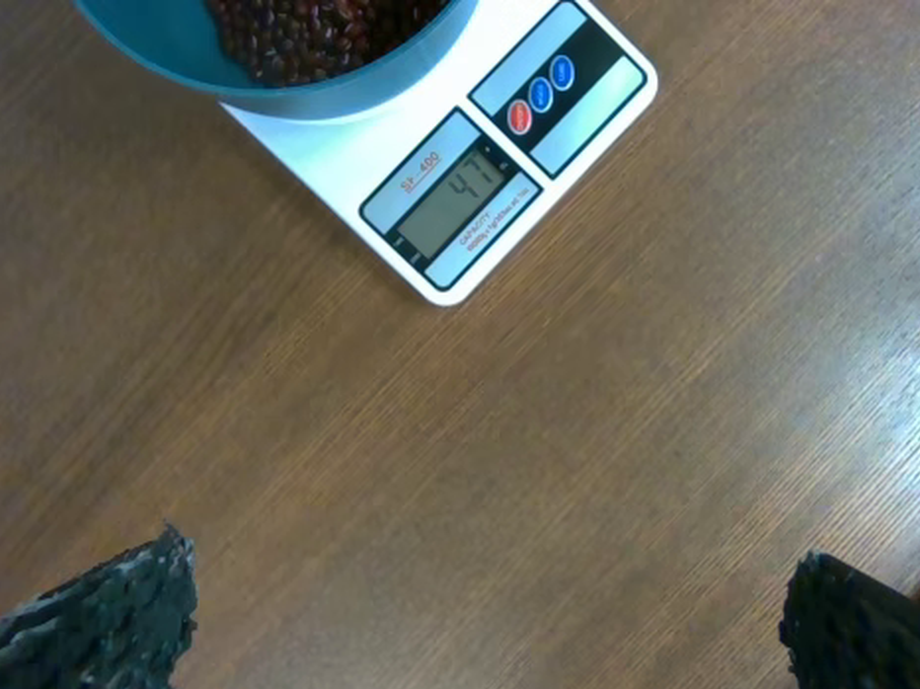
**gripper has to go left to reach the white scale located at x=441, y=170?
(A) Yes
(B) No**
(A)

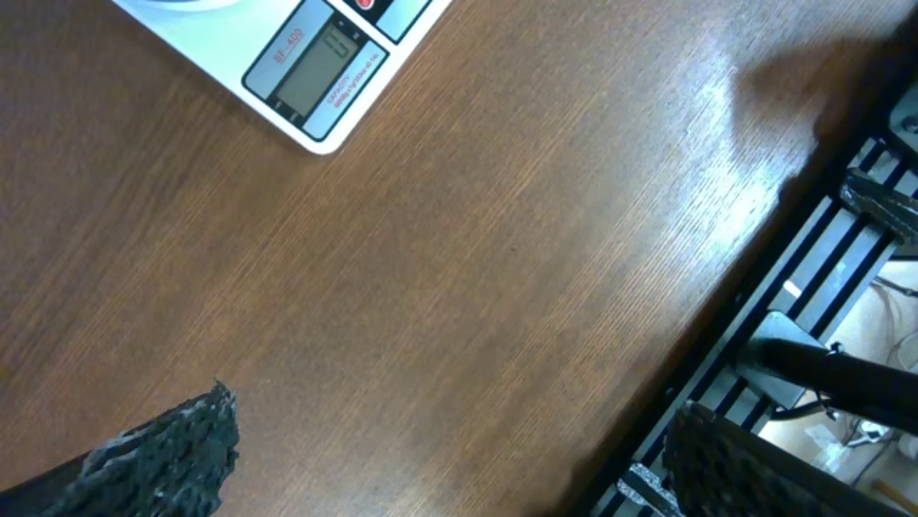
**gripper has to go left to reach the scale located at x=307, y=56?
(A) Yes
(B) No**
(A)

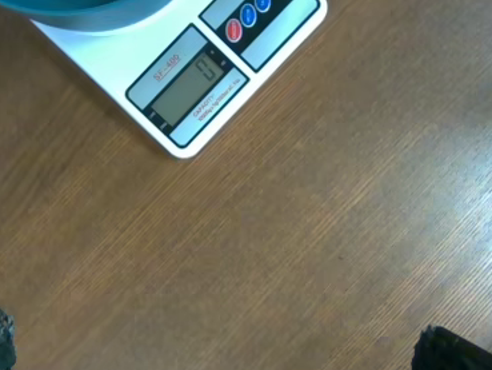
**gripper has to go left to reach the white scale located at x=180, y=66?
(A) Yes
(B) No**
(A)

